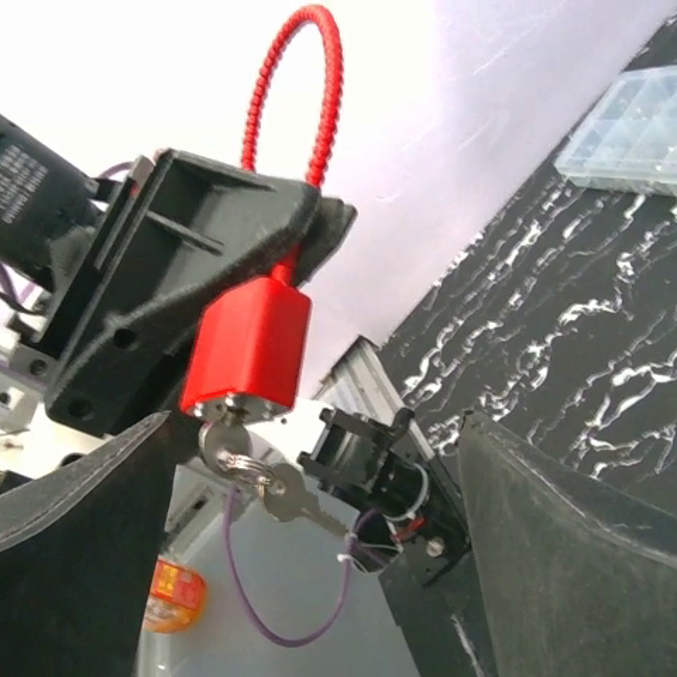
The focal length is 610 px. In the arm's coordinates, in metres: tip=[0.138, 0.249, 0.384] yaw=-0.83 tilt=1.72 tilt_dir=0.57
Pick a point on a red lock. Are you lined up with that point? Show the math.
Red lock: at (246, 363)
Where the gripper would land, going straight down: (291, 417)
Error right in the image ≈ 0.005 m (as if seen from straight overhead; perspective puts the point's pixel left of the landing spot)
Error up in the image ≈ 0.001 m
Image right, in the arm's axes = (cos(yaw), sin(yaw)) = (cos(-0.83), sin(-0.83)) = (0.675, -0.738)
Image up, in the arm's axes = (-sin(yaw), cos(yaw)) = (0.738, 0.675)
Move = error right × image right + error up × image up = 0.005 × (0.675, -0.738) + 0.001 × (0.738, 0.675) = (0.004, -0.003) m
Target = tip + move = (0.138, 0.249) + (0.004, -0.003) = (0.142, 0.246) m
Distance to move = √(0.004² + (-0.003)²) = 0.005 m
Lined up (within 0.02 m)? 0.005 < 0.02, so yes
